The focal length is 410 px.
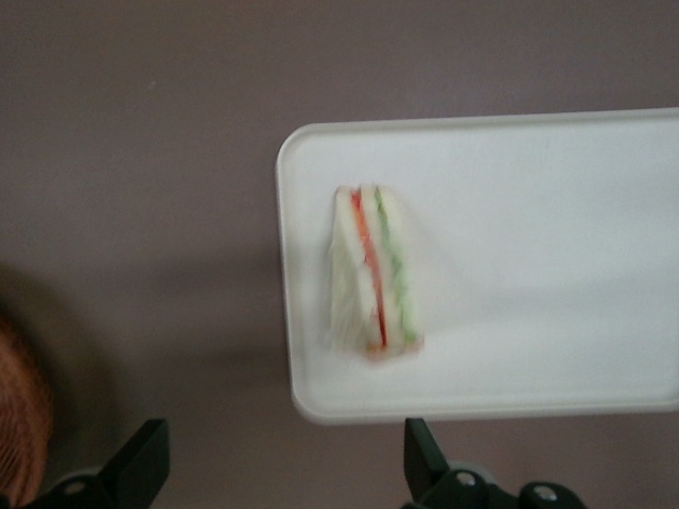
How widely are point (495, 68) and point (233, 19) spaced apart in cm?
22.1

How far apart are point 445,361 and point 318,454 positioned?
0.15 meters

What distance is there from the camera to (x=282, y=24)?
33.8 centimetres

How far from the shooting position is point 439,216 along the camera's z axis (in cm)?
36.0

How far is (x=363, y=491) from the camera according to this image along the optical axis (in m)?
0.41

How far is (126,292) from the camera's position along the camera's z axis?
378 mm

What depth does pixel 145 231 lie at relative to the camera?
0.37 meters

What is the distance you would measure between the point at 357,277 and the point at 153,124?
0.22 m

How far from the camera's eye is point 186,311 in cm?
38.0

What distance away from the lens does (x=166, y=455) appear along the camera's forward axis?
0.15 meters

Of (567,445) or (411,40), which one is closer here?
(411,40)

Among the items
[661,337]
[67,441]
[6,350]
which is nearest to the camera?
[6,350]

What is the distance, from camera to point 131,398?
1.295 ft

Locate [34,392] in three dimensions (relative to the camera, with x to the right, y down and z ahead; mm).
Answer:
(-255, 110, 339)

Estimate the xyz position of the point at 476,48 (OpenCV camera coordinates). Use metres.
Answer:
(0.111, -0.174, 0.337)

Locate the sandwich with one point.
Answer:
(372, 271)

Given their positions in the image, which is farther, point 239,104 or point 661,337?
point 661,337

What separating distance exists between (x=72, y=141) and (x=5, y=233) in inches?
4.21
